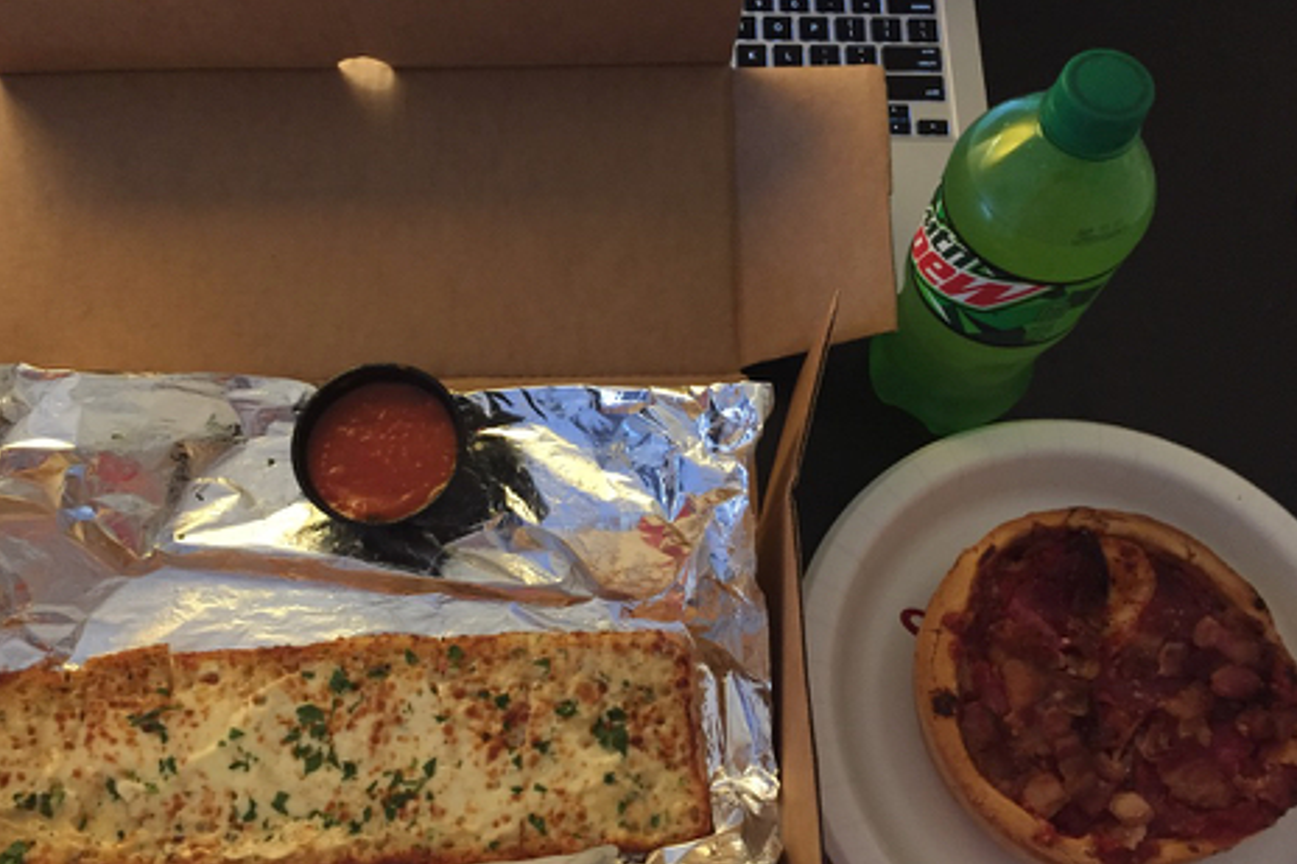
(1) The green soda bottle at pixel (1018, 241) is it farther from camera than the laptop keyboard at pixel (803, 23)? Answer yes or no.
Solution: no
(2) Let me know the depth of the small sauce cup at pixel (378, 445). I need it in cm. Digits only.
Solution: 54.2
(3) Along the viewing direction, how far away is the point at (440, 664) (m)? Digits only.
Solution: 0.560
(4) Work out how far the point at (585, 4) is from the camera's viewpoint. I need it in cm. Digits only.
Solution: 53.4
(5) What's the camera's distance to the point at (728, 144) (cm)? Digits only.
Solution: 57.3
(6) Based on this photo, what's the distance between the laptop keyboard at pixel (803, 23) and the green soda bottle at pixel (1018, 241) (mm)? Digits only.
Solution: 191
